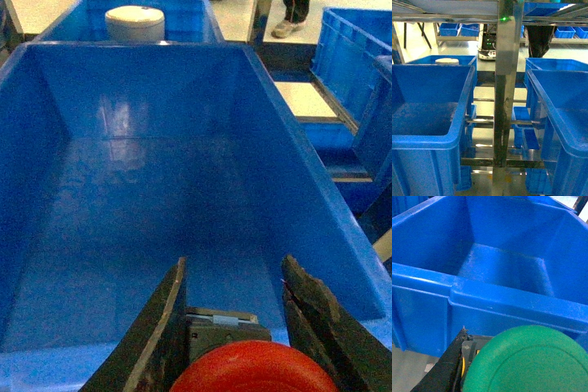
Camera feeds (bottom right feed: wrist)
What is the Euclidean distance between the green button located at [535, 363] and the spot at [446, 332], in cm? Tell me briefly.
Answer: Looks like 14.4 cm.
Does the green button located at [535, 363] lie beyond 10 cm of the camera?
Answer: No
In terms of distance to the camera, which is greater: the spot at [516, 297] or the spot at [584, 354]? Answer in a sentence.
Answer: My answer is the spot at [516, 297].
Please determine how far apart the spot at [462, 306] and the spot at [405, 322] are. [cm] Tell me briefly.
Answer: About 10.2 cm apart.
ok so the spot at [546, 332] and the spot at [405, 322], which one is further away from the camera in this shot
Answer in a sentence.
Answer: The farther one is the spot at [405, 322].
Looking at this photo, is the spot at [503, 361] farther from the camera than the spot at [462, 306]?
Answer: No
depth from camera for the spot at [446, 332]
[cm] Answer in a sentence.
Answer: The depth is 18.9 cm.
